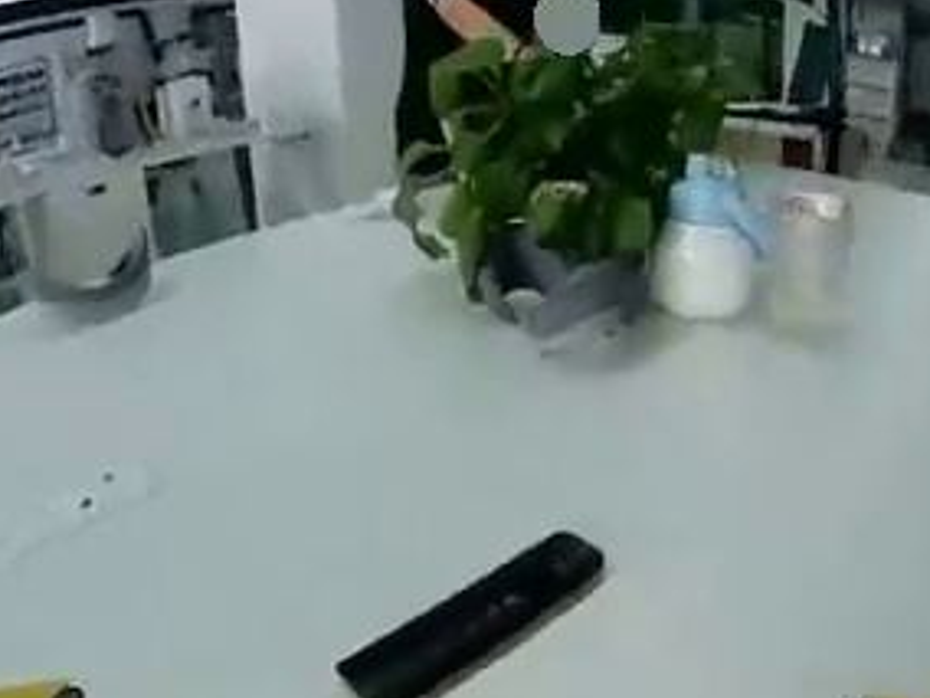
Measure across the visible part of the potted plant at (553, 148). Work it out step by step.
Physical span ≈ 27.5 cm
Edge pixels: (484, 303), (597, 51)
Span in pixels = sqrt((597 - 484)^2 + (303 - 51)^2) = 276 px
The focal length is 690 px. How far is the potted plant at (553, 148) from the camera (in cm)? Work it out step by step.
Distance = focal length * physical span / span in pixels = 690 * 27.5 / 276 = 68.8 cm
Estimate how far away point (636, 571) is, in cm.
35.8
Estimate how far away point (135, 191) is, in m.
2.258
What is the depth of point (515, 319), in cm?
66.3
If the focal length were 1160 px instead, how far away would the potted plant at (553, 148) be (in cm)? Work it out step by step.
Distance = focal length * physical span / span in pixels = 1160 * 27.5 / 276 = 115.6 cm
